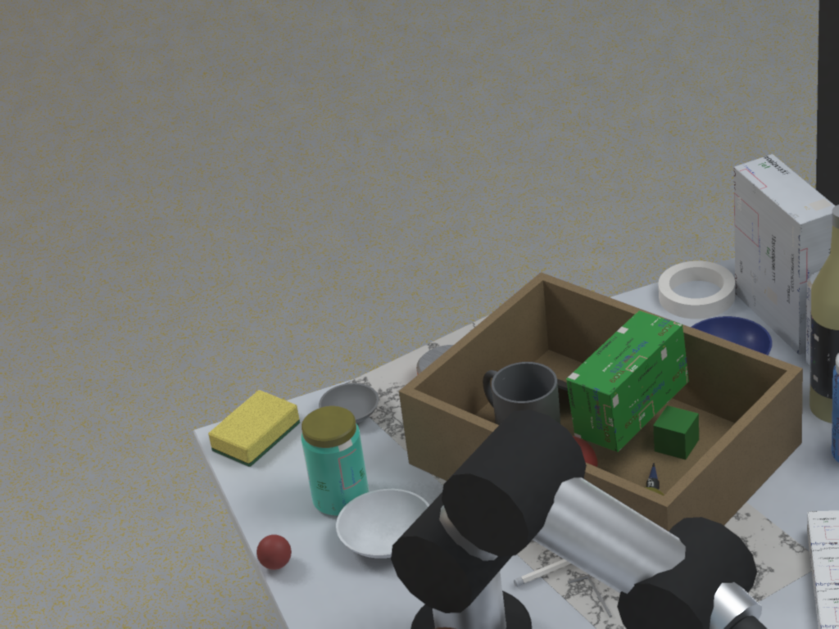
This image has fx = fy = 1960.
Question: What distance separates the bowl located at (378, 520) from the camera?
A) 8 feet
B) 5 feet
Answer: A)

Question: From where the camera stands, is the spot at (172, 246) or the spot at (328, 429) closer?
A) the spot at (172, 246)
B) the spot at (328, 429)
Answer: B)

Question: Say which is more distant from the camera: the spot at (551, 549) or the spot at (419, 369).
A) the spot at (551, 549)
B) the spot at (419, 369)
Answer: B)

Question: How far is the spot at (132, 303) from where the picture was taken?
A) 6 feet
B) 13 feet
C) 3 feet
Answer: B)

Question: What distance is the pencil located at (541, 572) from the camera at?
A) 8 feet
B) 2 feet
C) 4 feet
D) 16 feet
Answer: A)

